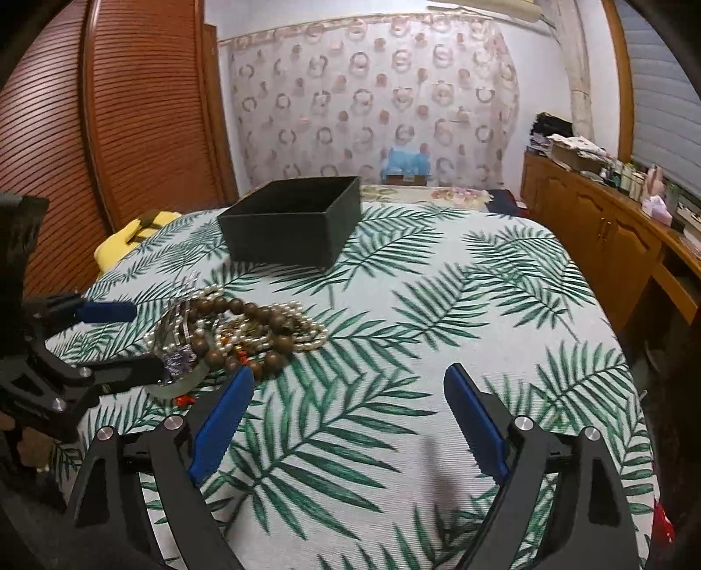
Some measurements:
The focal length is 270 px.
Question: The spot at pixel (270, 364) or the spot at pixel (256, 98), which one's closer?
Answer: It's the spot at pixel (270, 364).

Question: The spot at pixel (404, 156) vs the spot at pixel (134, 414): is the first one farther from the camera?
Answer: yes

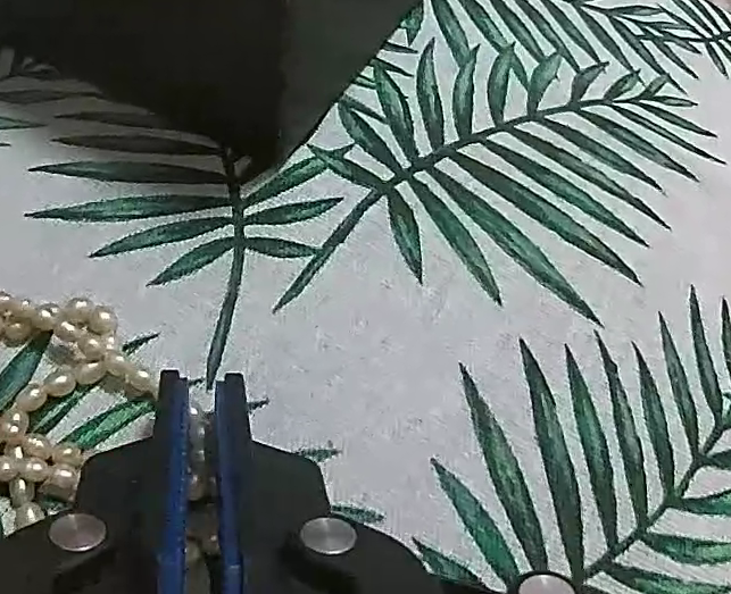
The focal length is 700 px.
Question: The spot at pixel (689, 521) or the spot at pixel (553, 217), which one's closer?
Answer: It's the spot at pixel (689, 521).

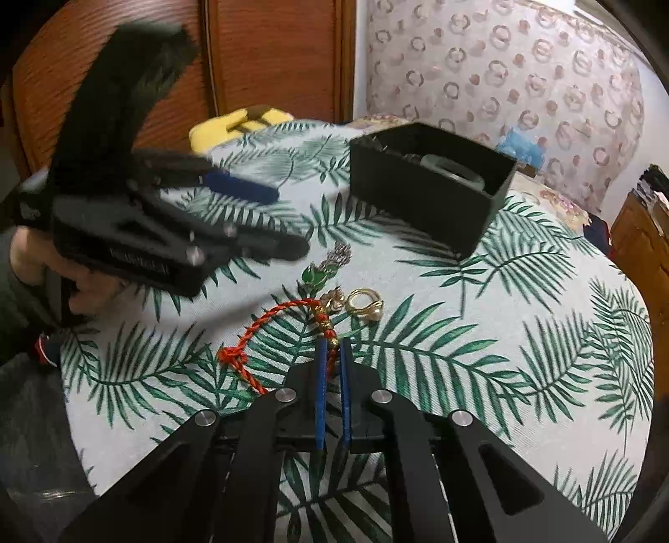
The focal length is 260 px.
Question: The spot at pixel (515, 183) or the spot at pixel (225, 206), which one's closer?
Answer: It's the spot at pixel (225, 206).

